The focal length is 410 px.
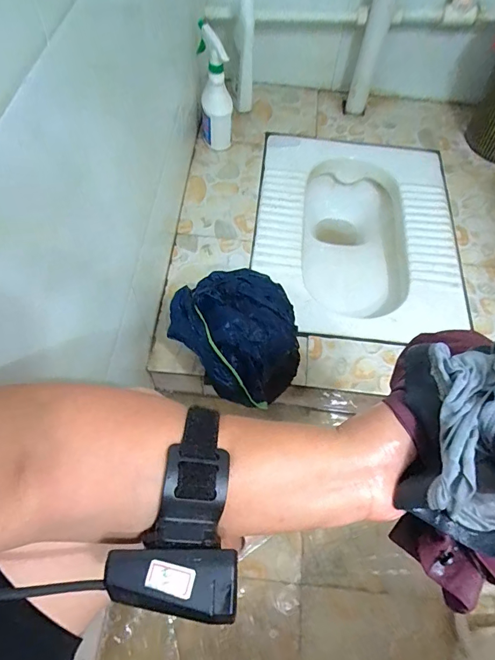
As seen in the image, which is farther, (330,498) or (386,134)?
(386,134)

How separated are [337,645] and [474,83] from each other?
4.076 feet

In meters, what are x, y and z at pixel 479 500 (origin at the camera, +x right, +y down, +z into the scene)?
(0.147, 0.108, 0.259)

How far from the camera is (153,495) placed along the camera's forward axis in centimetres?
22.4

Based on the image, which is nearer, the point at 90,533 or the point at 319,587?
the point at 90,533

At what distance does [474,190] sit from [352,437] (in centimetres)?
88.2

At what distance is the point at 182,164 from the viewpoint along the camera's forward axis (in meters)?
0.83

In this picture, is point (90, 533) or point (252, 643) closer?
point (90, 533)

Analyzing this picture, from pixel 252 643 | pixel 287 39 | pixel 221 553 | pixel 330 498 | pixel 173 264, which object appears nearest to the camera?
pixel 221 553

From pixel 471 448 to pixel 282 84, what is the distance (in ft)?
3.47

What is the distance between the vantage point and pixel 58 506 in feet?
0.72

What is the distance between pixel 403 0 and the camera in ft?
2.79

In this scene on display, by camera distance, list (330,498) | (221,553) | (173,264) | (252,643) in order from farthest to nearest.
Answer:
1. (173,264)
2. (252,643)
3. (330,498)
4. (221,553)

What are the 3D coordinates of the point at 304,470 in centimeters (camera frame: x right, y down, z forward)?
(3.4, 8.3, 24.2)

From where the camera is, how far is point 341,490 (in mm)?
247

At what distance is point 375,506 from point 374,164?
88.6 cm

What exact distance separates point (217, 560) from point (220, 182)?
80.5cm

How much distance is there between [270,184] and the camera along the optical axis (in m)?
0.91

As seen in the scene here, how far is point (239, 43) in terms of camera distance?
2.884ft

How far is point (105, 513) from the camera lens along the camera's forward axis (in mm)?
223

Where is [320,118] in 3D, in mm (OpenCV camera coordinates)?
(182, -529, 1019)

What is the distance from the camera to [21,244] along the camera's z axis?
0.973 feet

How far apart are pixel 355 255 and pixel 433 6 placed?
0.56 m
